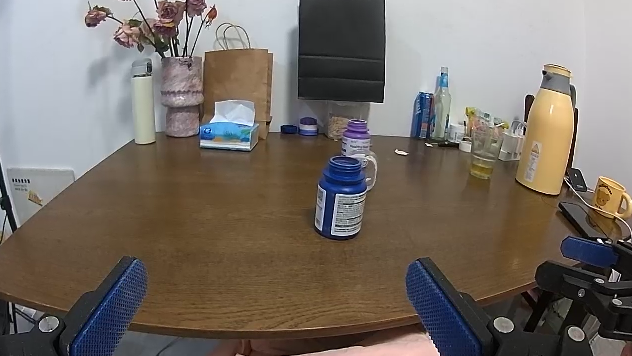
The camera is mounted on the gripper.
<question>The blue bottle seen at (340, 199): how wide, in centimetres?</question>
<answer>About 6.2 centimetres across.</answer>
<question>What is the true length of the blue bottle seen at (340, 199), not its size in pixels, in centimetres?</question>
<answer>10.7 centimetres, roughly.</answer>
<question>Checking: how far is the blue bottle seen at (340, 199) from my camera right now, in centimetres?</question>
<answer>Roughly 36.6 centimetres.</answer>
